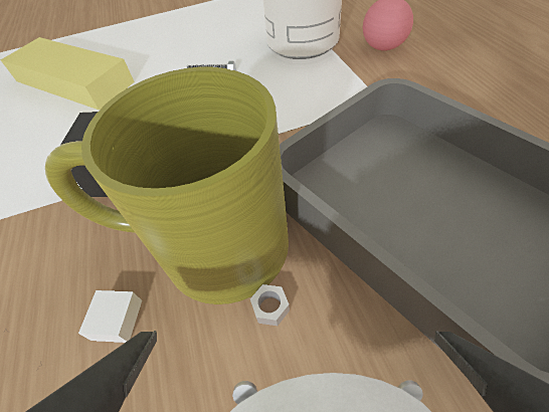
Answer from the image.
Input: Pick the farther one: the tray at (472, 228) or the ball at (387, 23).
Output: It would be the ball.
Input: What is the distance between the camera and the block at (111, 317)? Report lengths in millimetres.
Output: Somewhere near 157 millimetres.
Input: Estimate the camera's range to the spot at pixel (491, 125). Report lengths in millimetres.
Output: Estimated at 190 millimetres.
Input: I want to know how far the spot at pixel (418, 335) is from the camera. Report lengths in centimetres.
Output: 15.2 centimetres, roughly.
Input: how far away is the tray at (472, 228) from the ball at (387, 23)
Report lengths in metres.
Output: approx 0.178 metres
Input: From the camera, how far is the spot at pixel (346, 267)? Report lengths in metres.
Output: Looks like 0.174 metres.
